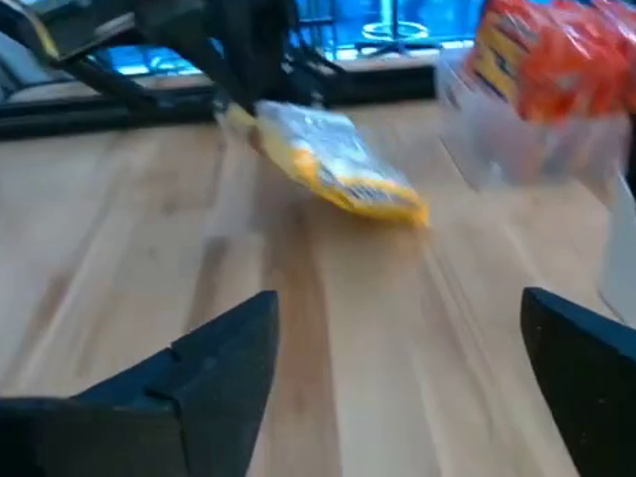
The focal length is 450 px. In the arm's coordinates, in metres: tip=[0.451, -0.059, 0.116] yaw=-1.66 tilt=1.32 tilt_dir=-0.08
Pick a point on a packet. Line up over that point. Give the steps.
Packet: pixel (333, 168)
Where the gripper would land: below the image
Offset right in the image ≈ -0.031 m
Offset up in the image ≈ 0.162 m
Image right, in the arm's axes = (cos(yaw), sin(yaw)) = (cos(-1.66), sin(-1.66)) = (-0.089, -0.996)
Image up, in the arm's axes = (-sin(yaw), cos(yaw)) = (0.996, -0.089)
Move = offset right × image right + offset up × image up = -0.031 × (-0.089, -0.996) + 0.162 × (0.996, -0.089) = (0.164, 0.016) m
Target = tip + move = (0.451, -0.059) + (0.164, 0.016) = (0.615, -0.043) m
Distance to move = √(0.164² + 0.016²) = 0.165 m
Lined up before moving (within 0.02 m)? 0.165 ≥ 0.02, so no
